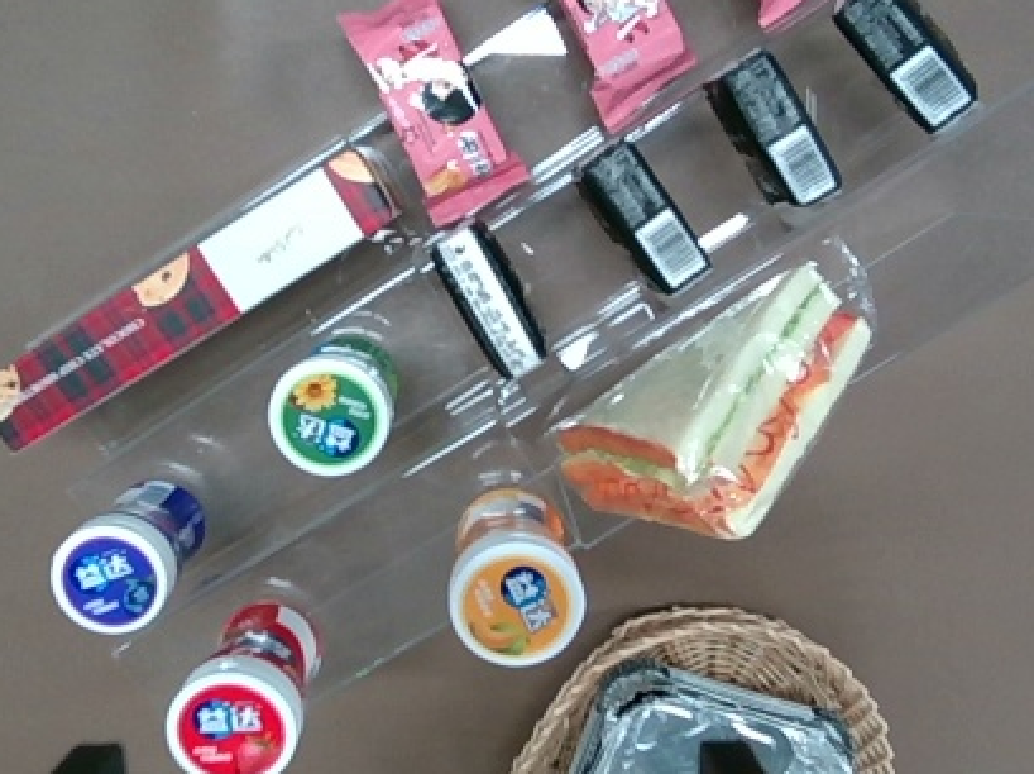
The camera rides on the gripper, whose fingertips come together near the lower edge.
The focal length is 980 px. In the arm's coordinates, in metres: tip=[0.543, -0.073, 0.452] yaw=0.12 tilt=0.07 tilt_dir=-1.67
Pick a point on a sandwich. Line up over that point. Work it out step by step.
Sandwich: pixel (701, 438)
Going straight down, the gripper lands at: (482, 359)
Error right in the image ≈ 0.085 m
Error up in the image ≈ 0.002 m
Image right, in the arm's axes = (cos(yaw), sin(yaw)) = (cos(0.12), sin(0.12)) = (0.993, 0.120)
Image up, in the arm's axes = (-sin(yaw), cos(yaw)) = (-0.120, 0.993)
Move = error right * image right + error up * image up = 0.085 * (0.993, 0.120) + 0.002 * (-0.120, 0.993) = (0.084, 0.012) m
Target = tip + move = (0.543, -0.073) + (0.084, 0.012) = (0.627, -0.061) m
Length of the move = sqrt(0.084^2 + 0.012^2) = 0.085 m
Lined up to begin with (within 0.02 m)? 0.085 >= 0.02, so no
